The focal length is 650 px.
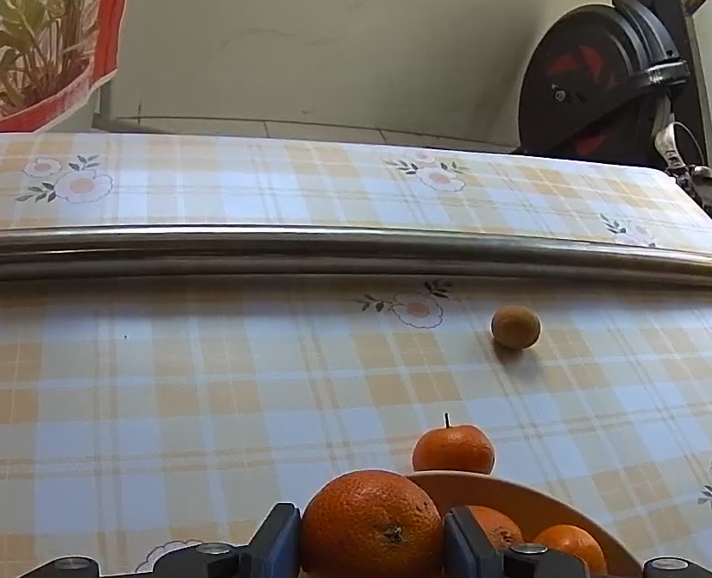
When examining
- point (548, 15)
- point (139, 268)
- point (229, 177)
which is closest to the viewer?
point (139, 268)

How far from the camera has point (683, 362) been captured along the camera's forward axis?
407 millimetres

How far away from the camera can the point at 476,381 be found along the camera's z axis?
345mm

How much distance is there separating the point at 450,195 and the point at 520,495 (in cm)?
28.2

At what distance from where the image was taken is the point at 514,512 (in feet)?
0.850

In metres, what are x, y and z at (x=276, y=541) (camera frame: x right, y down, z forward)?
(-0.016, 0.048, 0.117)

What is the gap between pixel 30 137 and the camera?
0.435 m

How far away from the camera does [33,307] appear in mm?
308

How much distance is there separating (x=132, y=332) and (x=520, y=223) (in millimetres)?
305

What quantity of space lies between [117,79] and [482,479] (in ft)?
4.346

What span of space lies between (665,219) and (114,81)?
118.2 centimetres

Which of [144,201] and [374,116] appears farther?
[374,116]

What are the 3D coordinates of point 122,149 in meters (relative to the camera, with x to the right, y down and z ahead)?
(-0.168, -0.104, 0.442)

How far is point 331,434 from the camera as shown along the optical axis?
0.296 meters

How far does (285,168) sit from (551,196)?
0.231 m

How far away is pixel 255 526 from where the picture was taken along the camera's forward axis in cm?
25.1

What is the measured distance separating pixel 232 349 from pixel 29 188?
19.1cm

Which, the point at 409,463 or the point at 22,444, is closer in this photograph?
the point at 22,444

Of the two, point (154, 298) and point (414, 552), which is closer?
point (414, 552)

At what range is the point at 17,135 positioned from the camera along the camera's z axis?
17.21 inches

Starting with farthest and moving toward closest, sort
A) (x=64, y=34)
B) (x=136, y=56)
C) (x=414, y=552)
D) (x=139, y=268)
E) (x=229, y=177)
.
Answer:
(x=136, y=56) > (x=64, y=34) > (x=229, y=177) > (x=139, y=268) > (x=414, y=552)

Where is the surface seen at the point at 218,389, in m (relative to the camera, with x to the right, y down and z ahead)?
(-0.065, 0.047, 0.299)

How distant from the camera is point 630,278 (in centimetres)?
44.9
